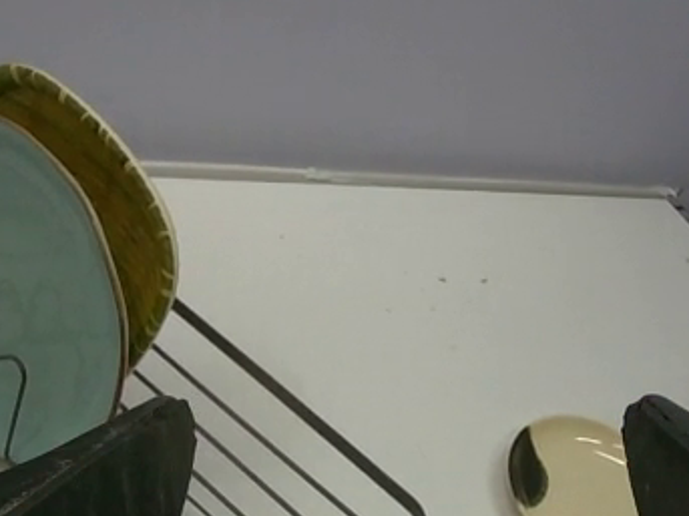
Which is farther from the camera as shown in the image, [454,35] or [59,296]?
[454,35]

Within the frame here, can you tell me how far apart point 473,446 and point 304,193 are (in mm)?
330

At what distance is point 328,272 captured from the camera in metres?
0.712

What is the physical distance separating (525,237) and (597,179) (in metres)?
0.227

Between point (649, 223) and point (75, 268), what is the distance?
0.744 metres

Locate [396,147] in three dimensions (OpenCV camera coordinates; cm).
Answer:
(5.9, -12.1, 87.9)

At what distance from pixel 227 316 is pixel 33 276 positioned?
0.214 metres

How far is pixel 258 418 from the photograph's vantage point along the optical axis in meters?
0.557

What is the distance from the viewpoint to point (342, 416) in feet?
1.899

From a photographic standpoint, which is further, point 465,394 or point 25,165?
point 465,394

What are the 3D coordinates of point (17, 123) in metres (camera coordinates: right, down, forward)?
(-0.169, -0.069, 0.437)

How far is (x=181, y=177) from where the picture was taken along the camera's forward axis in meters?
0.788

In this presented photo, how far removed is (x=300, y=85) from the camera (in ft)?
2.600

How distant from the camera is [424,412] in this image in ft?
1.976

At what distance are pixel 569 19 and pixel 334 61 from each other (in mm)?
259

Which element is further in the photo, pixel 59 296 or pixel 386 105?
pixel 386 105

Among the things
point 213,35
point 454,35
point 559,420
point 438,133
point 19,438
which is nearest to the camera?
point 19,438

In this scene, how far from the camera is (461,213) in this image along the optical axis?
0.851 m

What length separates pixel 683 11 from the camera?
2.851 ft

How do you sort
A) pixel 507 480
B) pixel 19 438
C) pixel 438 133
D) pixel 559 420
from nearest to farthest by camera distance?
pixel 19 438, pixel 507 480, pixel 559 420, pixel 438 133

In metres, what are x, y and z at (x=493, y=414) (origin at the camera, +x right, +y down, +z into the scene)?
(0.120, 0.126, 0.618)

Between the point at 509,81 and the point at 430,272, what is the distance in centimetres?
25.5

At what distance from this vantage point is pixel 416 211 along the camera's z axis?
83.1cm
